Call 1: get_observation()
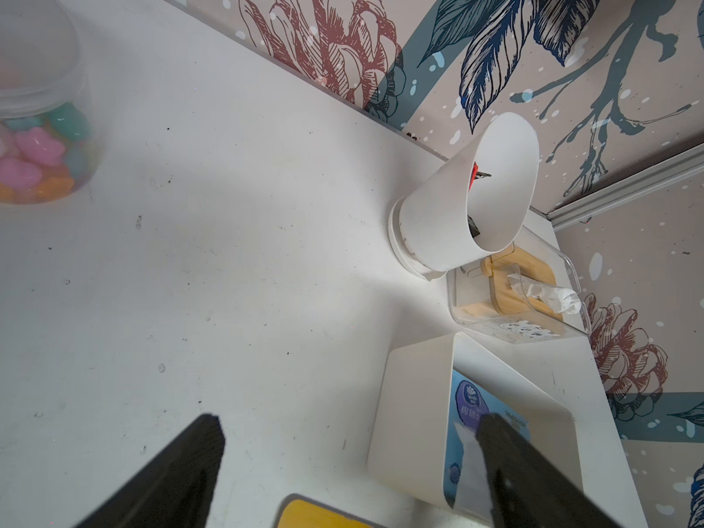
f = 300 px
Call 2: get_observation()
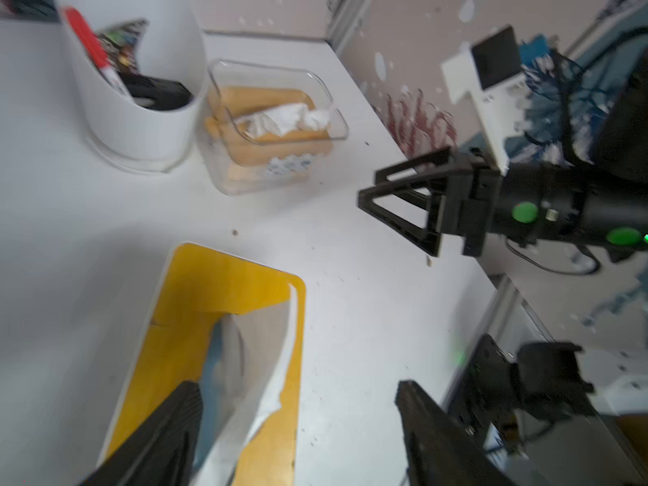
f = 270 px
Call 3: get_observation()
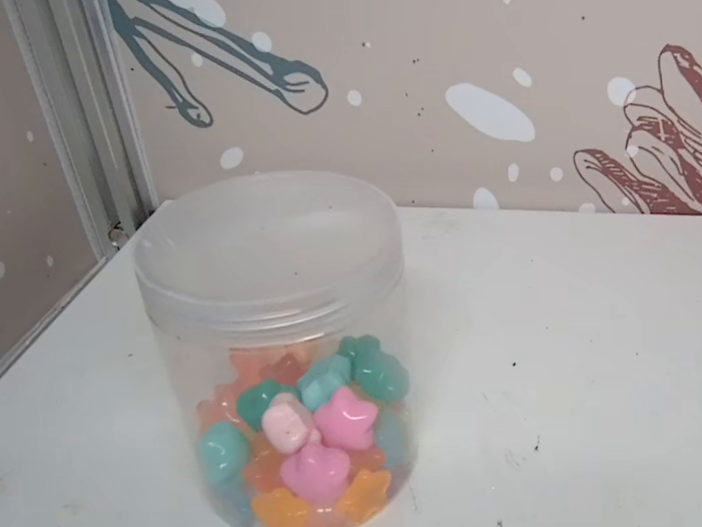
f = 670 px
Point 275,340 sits twenty centimetres from the camera.
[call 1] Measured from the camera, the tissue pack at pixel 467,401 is twenty-nine centimetres away.
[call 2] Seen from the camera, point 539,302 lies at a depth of seventy centimetres.
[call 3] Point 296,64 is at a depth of forty-eight centimetres.
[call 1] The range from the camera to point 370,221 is thirty-nine centimetres.
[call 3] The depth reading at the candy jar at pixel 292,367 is twenty-one centimetres.
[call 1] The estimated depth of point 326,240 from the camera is thirty-four centimetres.
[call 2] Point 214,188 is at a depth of thirty-six centimetres.
